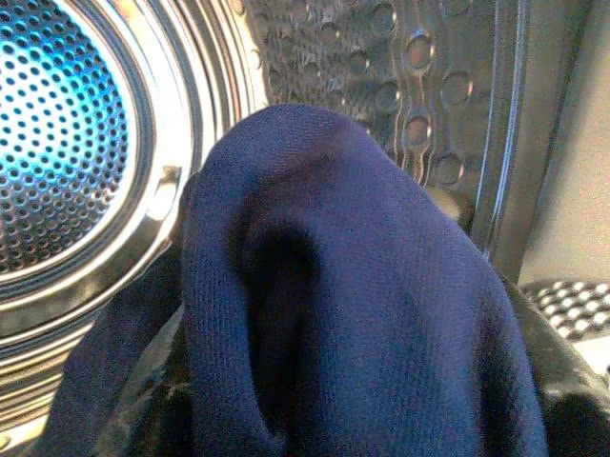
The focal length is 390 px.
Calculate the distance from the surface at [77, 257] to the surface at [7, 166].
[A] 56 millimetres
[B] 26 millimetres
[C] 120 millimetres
[C]
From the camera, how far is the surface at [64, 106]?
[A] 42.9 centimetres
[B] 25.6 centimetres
[A]
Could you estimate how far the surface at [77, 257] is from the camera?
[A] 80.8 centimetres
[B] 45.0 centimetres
[B]
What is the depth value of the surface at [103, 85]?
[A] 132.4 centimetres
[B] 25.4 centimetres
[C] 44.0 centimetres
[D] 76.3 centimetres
[C]
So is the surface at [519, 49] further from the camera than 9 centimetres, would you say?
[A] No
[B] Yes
[B]
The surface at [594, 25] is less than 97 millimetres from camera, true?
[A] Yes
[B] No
[B]
